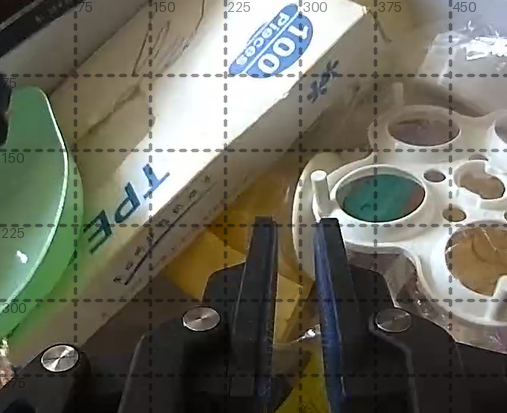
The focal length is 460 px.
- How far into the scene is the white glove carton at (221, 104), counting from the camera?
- about 6.6 in
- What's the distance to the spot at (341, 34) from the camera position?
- about 6.0 in
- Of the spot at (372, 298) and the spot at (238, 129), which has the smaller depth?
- the spot at (372, 298)
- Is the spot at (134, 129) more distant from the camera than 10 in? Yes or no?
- no
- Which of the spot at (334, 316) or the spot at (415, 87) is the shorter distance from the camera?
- the spot at (334, 316)
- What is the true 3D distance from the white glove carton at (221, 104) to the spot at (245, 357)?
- about 4.2 in
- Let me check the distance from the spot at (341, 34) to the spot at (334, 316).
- about 4.1 in
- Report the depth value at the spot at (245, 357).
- about 3.3 in
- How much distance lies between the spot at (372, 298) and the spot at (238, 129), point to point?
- about 3.3 in
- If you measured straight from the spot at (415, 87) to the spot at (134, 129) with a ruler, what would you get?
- about 4.9 in
